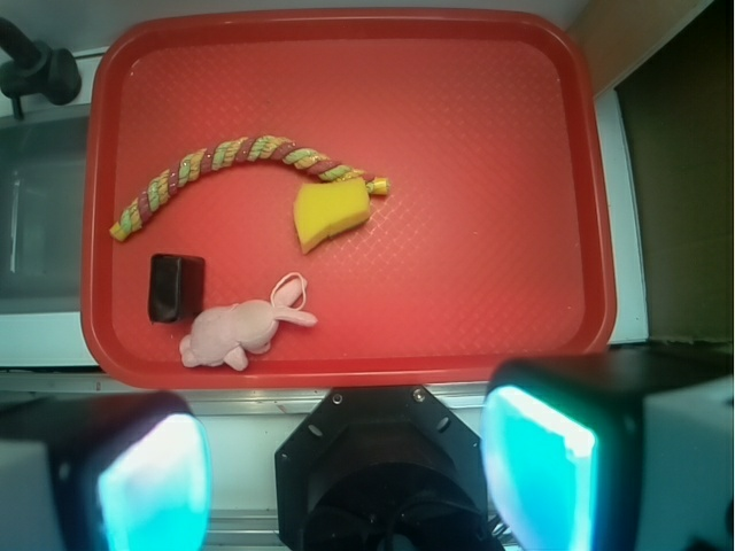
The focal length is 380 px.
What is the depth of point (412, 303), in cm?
29.4
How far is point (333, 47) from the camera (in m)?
0.310
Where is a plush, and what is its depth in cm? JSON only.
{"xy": [236, 328], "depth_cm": 26.4}
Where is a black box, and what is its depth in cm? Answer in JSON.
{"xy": [176, 288], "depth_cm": 25.2}
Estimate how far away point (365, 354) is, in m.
0.290
